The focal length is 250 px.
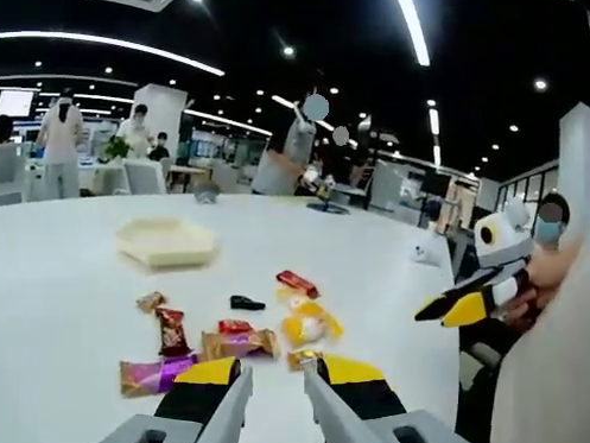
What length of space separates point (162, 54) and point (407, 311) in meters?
4.329

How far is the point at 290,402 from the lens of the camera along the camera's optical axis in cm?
18.9

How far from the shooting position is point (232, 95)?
501.2 centimetres

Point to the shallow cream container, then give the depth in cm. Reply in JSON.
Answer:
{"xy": [166, 241], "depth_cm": 47.5}

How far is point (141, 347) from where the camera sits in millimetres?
202

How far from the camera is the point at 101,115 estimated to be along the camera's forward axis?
4400mm

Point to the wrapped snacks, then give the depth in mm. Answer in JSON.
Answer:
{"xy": [233, 341], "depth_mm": 233}

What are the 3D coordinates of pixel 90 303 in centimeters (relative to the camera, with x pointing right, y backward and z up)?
(-26.4, -23.4, -10.2)

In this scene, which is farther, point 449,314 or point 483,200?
point 483,200

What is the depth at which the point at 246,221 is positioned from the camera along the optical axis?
2.712 feet

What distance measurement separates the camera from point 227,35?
2852 mm

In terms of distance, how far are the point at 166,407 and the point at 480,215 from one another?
4098mm

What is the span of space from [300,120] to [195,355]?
4.865 feet

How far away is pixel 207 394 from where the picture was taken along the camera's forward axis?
0.065m

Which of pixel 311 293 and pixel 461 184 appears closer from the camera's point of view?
pixel 311 293

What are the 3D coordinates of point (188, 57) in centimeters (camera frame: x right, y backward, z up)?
(-162.8, -315.3, 268.4)

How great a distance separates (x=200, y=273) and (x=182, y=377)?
0.350 m

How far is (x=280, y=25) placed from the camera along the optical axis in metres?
2.574

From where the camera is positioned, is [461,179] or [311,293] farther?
[461,179]
